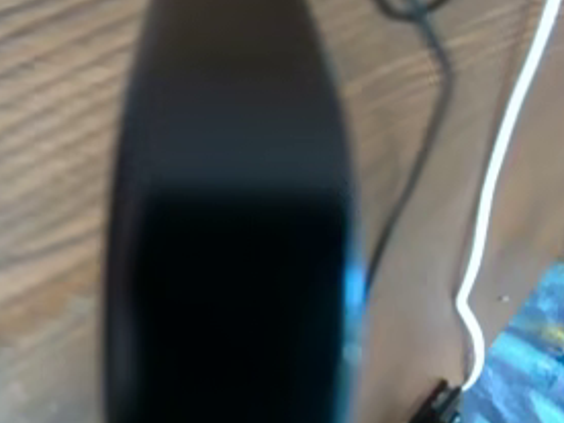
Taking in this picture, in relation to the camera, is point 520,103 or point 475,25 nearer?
point 475,25

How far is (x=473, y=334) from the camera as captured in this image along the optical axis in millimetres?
697

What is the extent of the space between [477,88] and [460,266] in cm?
17.9

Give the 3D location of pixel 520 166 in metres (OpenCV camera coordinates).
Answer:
(0.215, -0.042, 0.658)

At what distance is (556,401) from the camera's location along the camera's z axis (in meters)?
1.134

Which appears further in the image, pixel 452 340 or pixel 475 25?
pixel 452 340

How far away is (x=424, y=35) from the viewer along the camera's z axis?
1.252 feet

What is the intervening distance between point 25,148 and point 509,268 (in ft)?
2.217

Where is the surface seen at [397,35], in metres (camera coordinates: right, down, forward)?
(0.058, -0.091, 0.355)

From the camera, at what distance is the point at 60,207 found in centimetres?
19.8

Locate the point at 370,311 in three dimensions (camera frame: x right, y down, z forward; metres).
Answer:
(0.056, 0.066, 0.456)

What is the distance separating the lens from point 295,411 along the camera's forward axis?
1.87 inches

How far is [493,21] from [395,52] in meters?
0.143

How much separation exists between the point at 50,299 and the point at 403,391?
0.434m

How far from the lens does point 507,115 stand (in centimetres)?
55.0

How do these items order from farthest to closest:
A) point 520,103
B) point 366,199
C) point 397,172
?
point 520,103, point 397,172, point 366,199

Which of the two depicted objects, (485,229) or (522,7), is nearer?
(522,7)

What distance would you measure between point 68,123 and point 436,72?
27.6 cm

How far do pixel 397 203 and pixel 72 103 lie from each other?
280 millimetres

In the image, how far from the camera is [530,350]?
1.122 metres

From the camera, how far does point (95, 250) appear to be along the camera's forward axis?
217 millimetres

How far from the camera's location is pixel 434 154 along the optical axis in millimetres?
457

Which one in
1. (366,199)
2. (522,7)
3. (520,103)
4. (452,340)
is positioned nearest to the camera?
(366,199)
